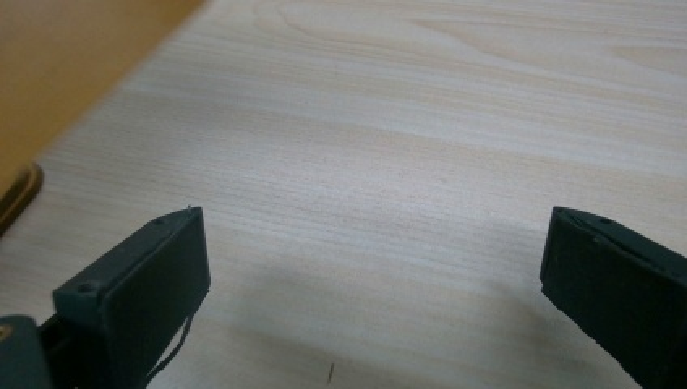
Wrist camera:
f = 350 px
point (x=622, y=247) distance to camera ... 6.6 cm
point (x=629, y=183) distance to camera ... 12.3 cm
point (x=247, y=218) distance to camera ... 12.1 cm
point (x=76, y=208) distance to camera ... 12.6 cm
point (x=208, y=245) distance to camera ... 11.7 cm
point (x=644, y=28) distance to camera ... 16.3 cm
